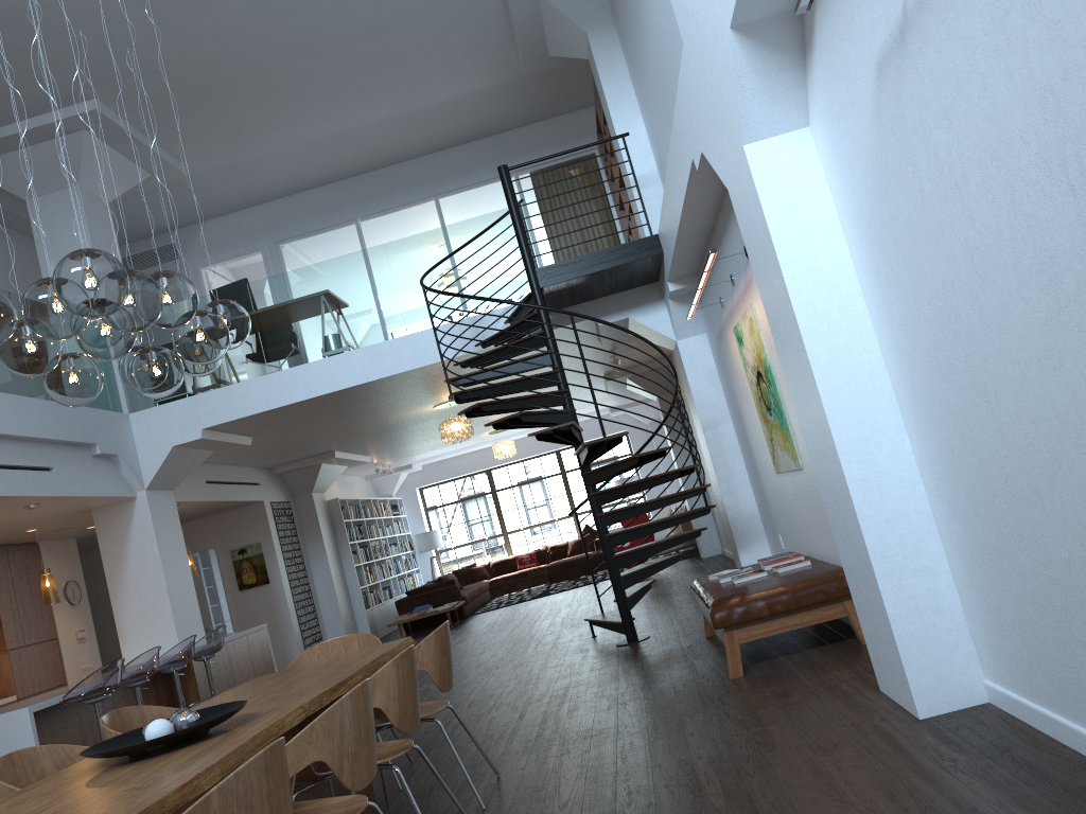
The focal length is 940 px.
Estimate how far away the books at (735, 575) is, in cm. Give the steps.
Edges: (718, 582), (751, 567)
Real size ≈ 24.9 cm
Apparent size = √((751 − 718)² + (582 − 567)²) = 36 px
Depth = focal length × real size ÷ apparent size = 940 × 24.9 ÷ 36 = 650.2 cm
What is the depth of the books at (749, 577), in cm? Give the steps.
Edges: (732, 581), (767, 572)
Real size ≈ 24.2 cm
Apparent size = √((767 − 732)² + (581 − 572)²) = 36 px
Depth = focal length × real size ÷ apparent size = 940 × 24.2 ÷ 36 = 631.9 cm
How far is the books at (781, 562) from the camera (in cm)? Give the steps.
Edges: (760, 565), (804, 554)
Real size ≈ 31.6 cm
Apparent size = √((804 − 760)² + (565 − 554)²) = 45 px
Depth = focal length × real size ÷ apparent size = 940 × 31.6 ÷ 45 = 660.1 cm
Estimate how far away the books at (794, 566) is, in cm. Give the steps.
Edges: (772, 571), (810, 561)
Real size ≈ 26.2 cm
Apparent size = √((810 − 772)² + (571 − 561)²) = 39 px
Depth = focal length × real size ÷ apparent size = 940 × 26.2 ÷ 39 = 631.5 cm
